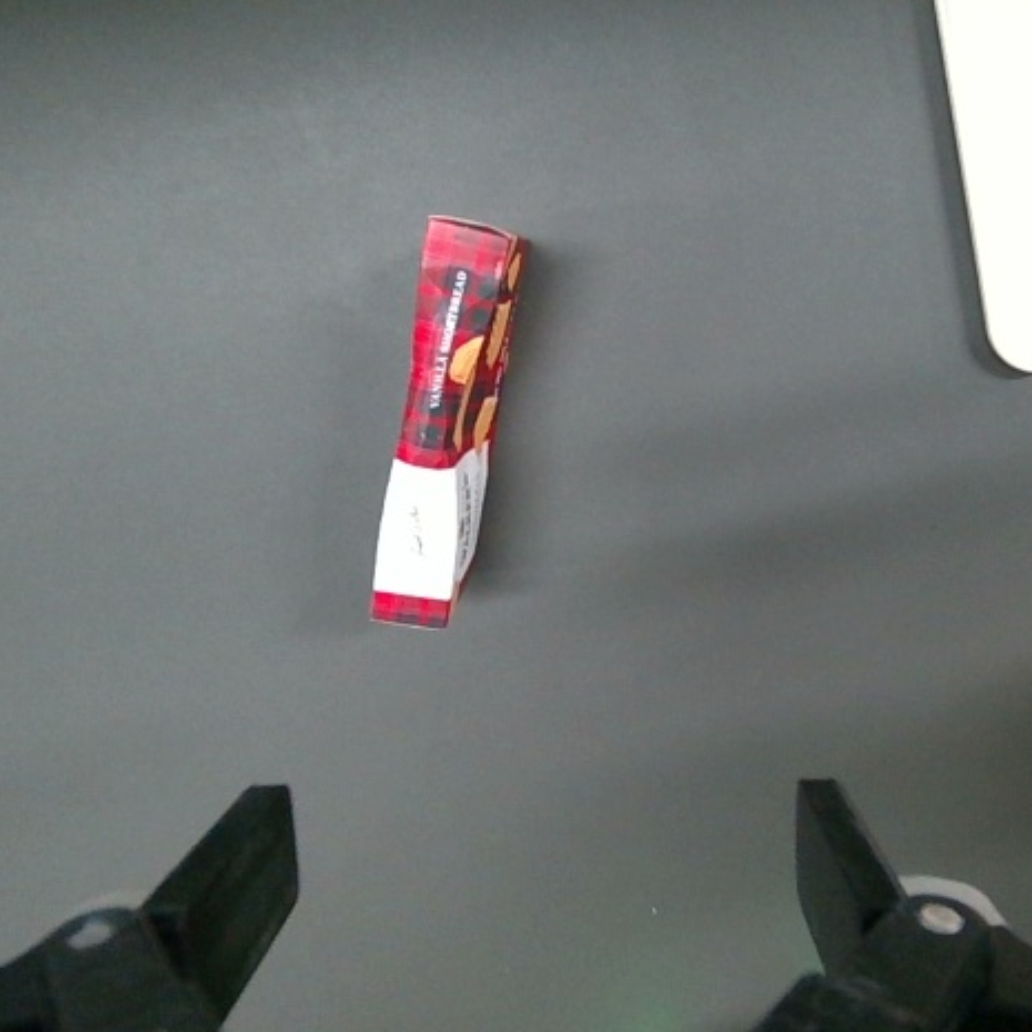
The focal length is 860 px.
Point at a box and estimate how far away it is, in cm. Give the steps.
Location: (447, 453)
Edge pixels: (413, 624), (477, 226)
Apparent span = sqrt((477 - 413)^2 + (624 - 226)^2) = 403 px
Physical span: about 23.1 cm
Depth = focal length * physical span / apparent span = 860 * 23.1 / 403 = 49.3 cm
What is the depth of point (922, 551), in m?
0.567
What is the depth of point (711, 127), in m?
0.499
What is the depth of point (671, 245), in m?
0.514
